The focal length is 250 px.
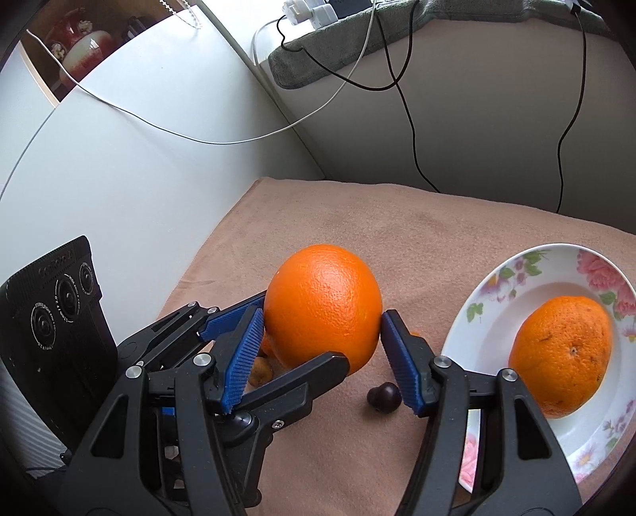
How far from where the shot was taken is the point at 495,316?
0.424 ft

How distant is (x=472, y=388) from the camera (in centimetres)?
6.0

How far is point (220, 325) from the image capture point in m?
0.139

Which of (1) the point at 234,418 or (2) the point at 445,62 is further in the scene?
(2) the point at 445,62

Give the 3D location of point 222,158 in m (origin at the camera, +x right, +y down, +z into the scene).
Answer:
(-0.173, -0.166, 0.392)

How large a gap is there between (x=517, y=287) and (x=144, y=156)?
471 mm

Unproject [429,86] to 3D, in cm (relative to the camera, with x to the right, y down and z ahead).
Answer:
(14.3, -21.5, 24.3)

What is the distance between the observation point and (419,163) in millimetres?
367

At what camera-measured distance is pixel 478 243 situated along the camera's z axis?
0.597ft

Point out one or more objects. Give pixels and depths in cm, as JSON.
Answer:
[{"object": "pink cloth", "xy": [338, 214], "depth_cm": 28.8}]

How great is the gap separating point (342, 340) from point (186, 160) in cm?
38.4

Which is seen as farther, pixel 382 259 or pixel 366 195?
pixel 366 195

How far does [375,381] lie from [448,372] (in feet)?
0.382

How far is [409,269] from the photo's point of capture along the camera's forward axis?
0.204 metres

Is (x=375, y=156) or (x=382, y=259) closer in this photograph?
(x=382, y=259)

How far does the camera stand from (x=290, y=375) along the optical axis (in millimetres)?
86

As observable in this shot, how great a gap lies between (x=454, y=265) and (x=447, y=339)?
7.8 cm

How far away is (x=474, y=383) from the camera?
0.206 feet
